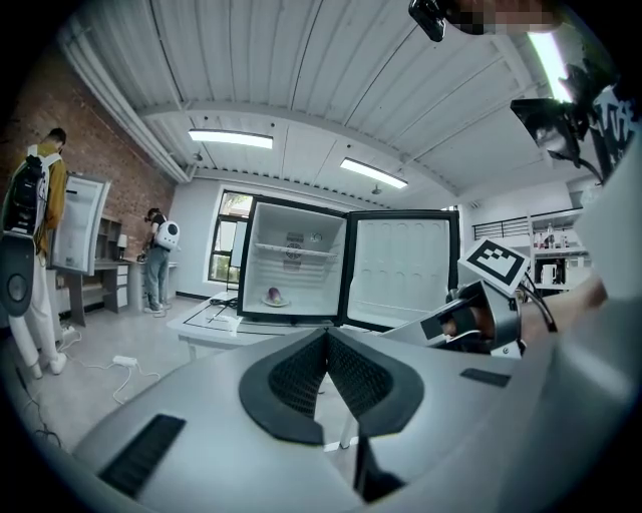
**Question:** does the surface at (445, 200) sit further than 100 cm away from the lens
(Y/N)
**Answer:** Y.

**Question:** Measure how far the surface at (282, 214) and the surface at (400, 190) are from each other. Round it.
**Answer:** The distance is about 341 cm.

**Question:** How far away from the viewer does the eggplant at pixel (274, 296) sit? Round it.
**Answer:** Depth: 69 cm.

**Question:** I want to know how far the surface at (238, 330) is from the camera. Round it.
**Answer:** Looks like 46 cm.

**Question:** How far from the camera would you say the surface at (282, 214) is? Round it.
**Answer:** Its depth is about 64 cm.

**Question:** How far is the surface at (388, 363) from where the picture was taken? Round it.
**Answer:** Close to 6 cm.

